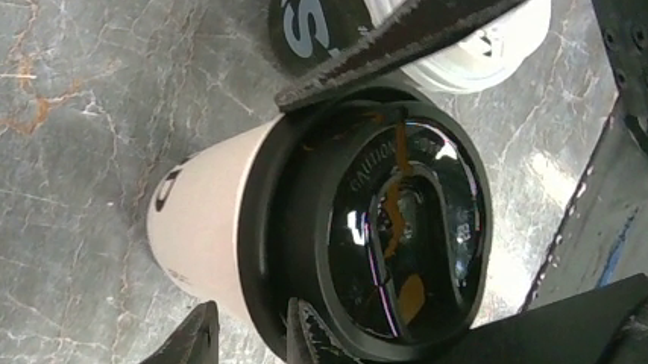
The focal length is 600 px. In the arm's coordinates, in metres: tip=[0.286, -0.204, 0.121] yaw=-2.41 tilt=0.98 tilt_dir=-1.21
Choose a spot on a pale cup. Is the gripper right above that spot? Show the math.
Pale cup: pixel (204, 216)
Where the gripper would land: (242, 311)
Gap right in the picture ≈ 0.000 m
Gap up in the picture ≈ 0.025 m
Picture right, in the arm's axes = (cos(yaw), sin(yaw)) = (cos(-2.41), sin(-2.41)) = (-0.744, -0.668)
Picture up, in the arm's axes = (-sin(yaw), cos(yaw)) = (0.668, -0.744)
Move = gap right · picture right + gap up · picture up = 0.000 · (-0.744, -0.668) + 0.025 · (0.668, -0.744) = (0.017, -0.019) m
Goal = tip + move = (0.286, -0.204) + (0.017, -0.019) = (0.303, -0.223) m
Distance to move = √(0.017² + (-0.019)²) = 0.025 m
Lined up (within 0.02 m)? 0.025 ≥ 0.02, so no
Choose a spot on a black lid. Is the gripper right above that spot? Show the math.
Black lid: pixel (395, 228)
Where the gripper would land: (242, 311)
Gap right in the picture ≈ 0.041 m
Gap up in the picture ≈ 0.021 m
Picture right, in the arm's axes = (cos(yaw), sin(yaw)) = (cos(-2.41), sin(-2.41)) = (-0.744, -0.668)
Picture up, in the arm's axes = (-sin(yaw), cos(yaw)) = (0.668, -0.744)
Move = gap right · picture right + gap up · picture up = 0.041 · (-0.744, -0.668) + 0.021 · (0.668, -0.744) = (-0.016, -0.043) m
Goal = tip + move = (0.286, -0.204) + (-0.016, -0.043) = (0.270, -0.247) m
Distance to move = √((-0.016)² + (-0.043)²) = 0.046 m
Lined up (within 0.02 m)? 0.046 ≥ 0.02, so no
